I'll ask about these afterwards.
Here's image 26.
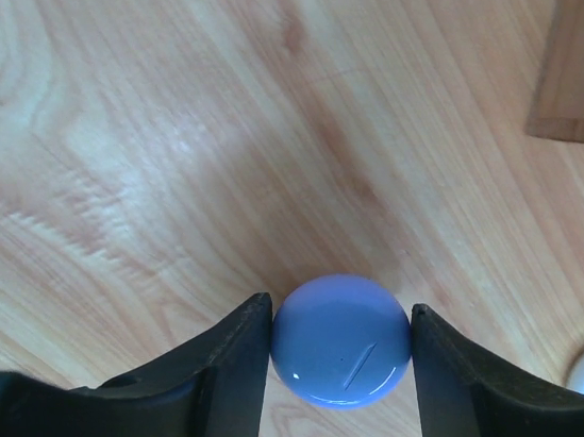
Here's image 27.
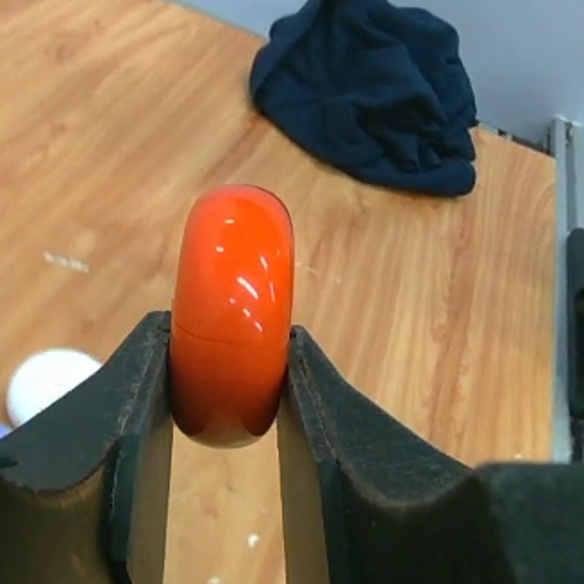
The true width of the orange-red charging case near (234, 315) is 19 mm.
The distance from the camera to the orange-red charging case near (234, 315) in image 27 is 110 mm.
